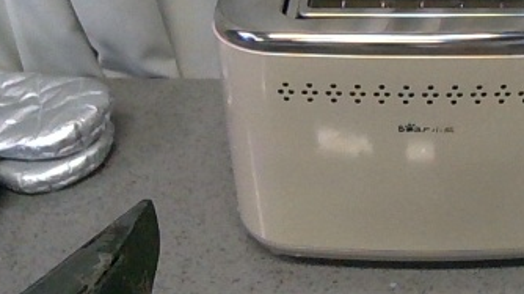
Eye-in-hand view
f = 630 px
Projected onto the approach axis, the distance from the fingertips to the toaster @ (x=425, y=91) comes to 222 millimetres.
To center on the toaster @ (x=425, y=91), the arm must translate right.
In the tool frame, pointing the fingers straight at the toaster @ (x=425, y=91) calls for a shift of 32 millimetres right and 112 millimetres down.
